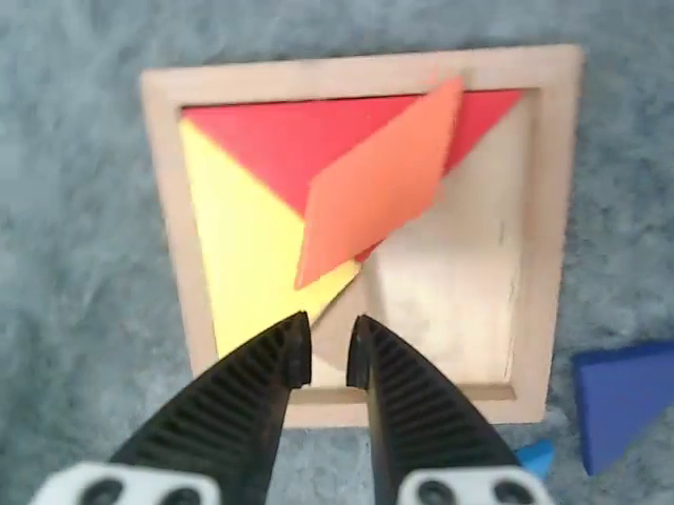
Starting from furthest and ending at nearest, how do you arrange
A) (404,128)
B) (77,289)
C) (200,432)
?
(77,289), (404,128), (200,432)

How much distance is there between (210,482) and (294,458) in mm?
130

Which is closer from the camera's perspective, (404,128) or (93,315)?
(404,128)

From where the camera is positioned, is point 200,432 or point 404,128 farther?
point 404,128

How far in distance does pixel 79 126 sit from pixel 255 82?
0.06m

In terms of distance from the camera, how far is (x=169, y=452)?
8.0 cm

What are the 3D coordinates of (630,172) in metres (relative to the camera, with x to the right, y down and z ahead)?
(0.091, -0.023, 0.147)

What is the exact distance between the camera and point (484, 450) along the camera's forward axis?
8.2 centimetres

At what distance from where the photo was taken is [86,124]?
0.499 feet

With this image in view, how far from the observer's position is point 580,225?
15.3 cm

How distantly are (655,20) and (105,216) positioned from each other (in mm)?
182

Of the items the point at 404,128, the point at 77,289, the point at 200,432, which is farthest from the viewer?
the point at 77,289

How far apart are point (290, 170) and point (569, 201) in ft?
0.29

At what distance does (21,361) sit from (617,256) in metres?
0.22

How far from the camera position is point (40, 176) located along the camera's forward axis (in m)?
0.16

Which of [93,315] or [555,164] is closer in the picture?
[555,164]

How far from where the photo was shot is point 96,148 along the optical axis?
15.5 centimetres

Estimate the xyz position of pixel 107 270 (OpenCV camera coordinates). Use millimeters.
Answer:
(-83, 9, 177)

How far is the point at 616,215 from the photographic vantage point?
152 mm

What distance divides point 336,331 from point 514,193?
7.4cm

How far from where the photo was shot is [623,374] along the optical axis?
163 millimetres

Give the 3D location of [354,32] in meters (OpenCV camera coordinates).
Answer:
(0.006, -0.062, 0.137)

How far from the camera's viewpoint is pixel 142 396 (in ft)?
0.62
